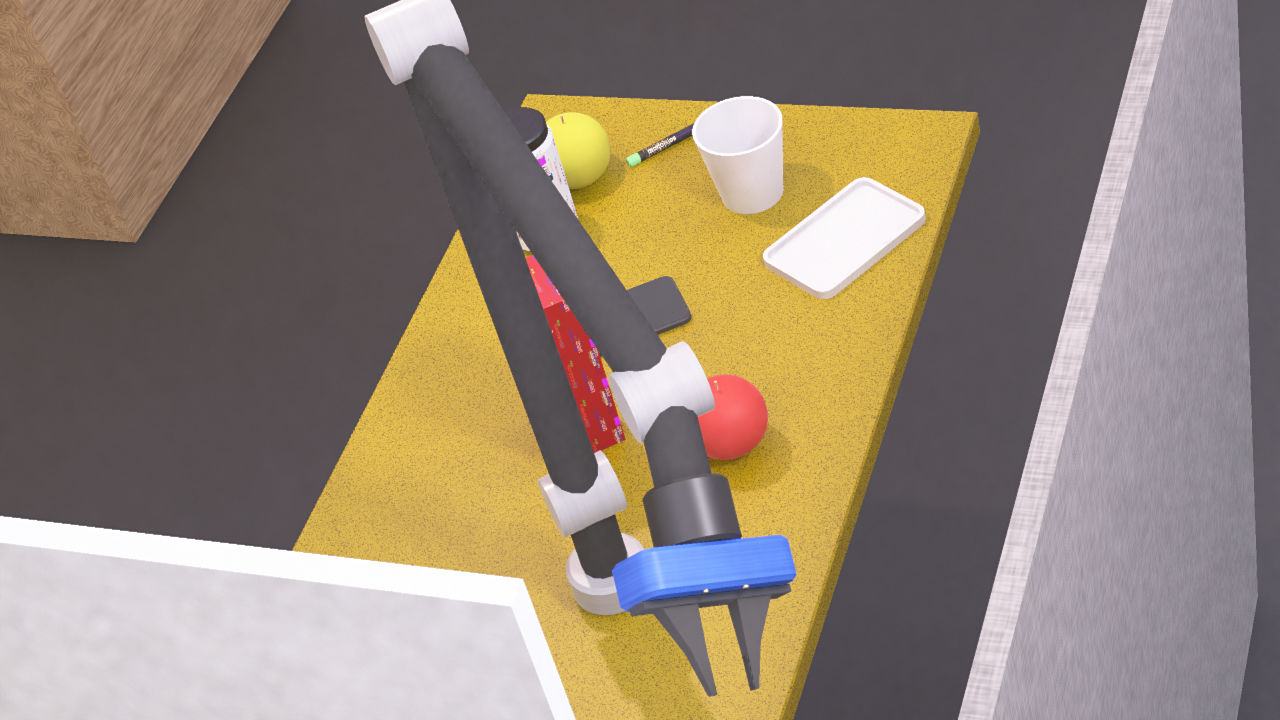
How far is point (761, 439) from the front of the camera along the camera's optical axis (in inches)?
82.90

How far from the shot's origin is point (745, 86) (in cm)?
372.6

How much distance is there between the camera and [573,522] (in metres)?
1.936

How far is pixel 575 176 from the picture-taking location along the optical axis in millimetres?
2395

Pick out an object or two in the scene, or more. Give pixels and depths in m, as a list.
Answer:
- cup (743, 152): 2.282 m

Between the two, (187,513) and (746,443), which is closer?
(746,443)

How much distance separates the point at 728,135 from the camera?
7.756 feet

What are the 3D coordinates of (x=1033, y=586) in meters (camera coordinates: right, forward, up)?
(0.250, 1.487, -0.144)

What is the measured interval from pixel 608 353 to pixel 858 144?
0.808 m

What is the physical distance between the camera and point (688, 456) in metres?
1.632

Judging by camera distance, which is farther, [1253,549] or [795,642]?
[1253,549]

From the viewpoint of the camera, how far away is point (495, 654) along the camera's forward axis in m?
1.388

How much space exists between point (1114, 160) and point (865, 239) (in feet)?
1.898

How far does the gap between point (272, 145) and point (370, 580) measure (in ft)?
8.459

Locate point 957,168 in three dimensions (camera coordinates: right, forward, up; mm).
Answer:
(317, 2337, 191)

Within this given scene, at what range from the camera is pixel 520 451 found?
2183 mm

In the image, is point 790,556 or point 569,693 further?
point 569,693

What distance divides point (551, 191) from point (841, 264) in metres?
0.657
